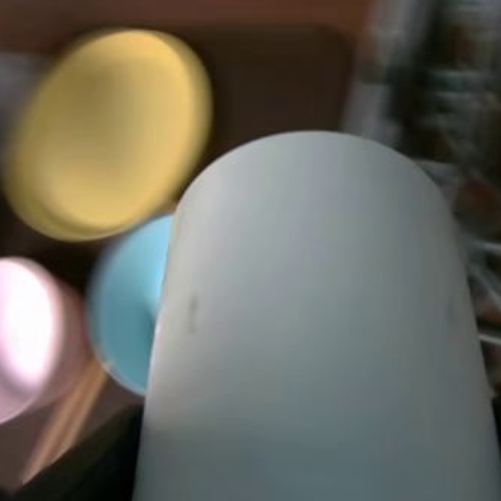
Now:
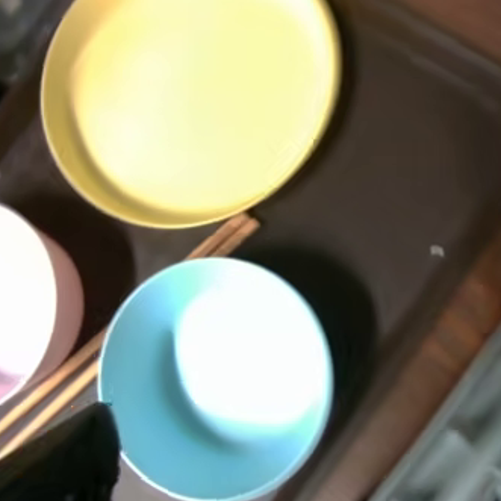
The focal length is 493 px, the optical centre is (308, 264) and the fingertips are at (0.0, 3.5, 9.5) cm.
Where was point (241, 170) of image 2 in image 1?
[158, 172]
